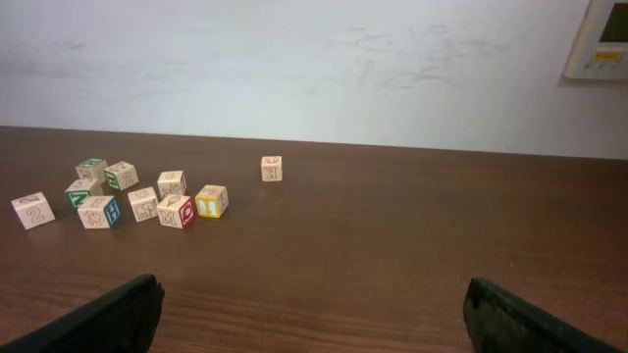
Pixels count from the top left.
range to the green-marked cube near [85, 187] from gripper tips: 44.6 centimeters
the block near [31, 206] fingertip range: 44.8 centimeters
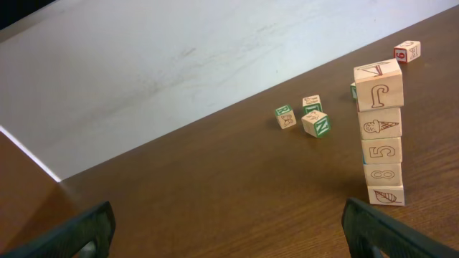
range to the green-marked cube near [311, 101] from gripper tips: 36.8 centimeters
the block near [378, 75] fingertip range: 15.8 centimeters
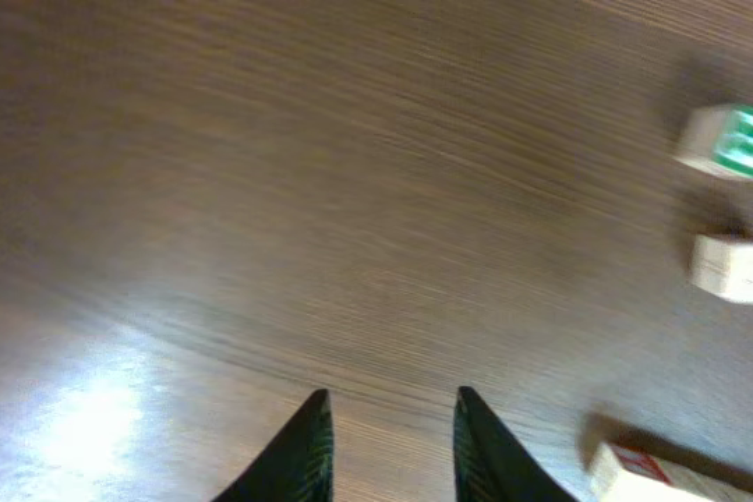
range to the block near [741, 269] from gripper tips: 23.5 centimeters
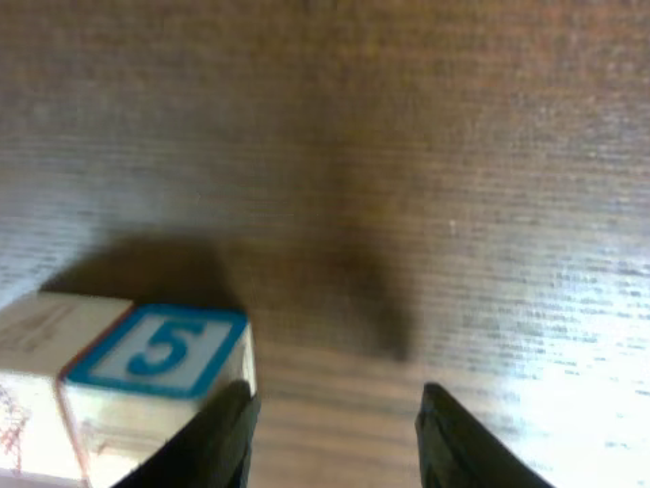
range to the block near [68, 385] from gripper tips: 5.2 centimeters
